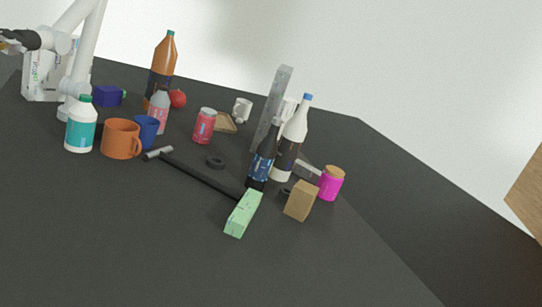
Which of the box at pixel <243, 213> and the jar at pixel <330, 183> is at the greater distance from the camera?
The jar
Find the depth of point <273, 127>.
102.9 centimeters
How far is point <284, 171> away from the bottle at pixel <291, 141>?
10.6 centimeters
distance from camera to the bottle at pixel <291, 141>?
116.2 centimeters
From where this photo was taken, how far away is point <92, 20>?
103.1 centimeters
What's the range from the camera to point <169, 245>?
75.6 centimeters
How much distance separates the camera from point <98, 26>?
104.5 centimeters
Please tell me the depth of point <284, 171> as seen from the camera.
120.1 centimeters
